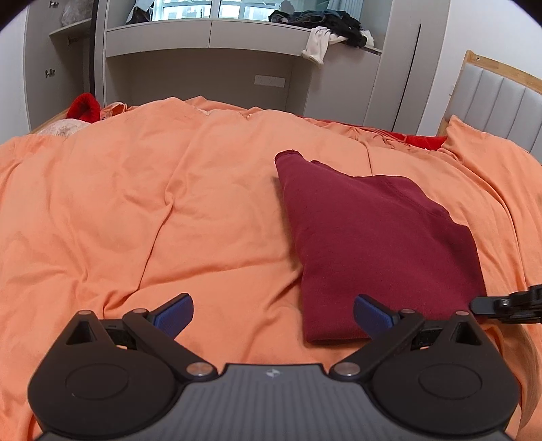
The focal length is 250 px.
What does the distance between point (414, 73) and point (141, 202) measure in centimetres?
205.6

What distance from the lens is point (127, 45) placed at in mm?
1024

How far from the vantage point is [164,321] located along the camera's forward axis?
108 millimetres

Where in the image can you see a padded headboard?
(501, 101)

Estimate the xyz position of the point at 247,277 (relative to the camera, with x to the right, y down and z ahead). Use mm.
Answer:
(-27, 43, 250)

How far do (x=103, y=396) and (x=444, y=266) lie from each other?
305 mm

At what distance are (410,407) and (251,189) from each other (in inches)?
13.70

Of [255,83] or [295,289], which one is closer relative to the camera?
[295,289]

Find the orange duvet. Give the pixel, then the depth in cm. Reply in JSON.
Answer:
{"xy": [135, 221], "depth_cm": 29.4}

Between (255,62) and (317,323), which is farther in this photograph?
(255,62)

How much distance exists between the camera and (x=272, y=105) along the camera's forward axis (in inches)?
78.28

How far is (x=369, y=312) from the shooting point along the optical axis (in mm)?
115

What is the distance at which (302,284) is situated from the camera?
0.743 feet

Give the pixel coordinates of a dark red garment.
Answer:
[376, 237]

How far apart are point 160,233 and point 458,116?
1628 mm

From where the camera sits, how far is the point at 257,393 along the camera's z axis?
0.05m

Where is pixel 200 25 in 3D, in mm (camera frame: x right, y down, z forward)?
(-442, -1251, 1065)

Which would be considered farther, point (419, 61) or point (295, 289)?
point (419, 61)

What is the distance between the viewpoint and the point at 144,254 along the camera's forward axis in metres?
0.26

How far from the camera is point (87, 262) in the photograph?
234 millimetres
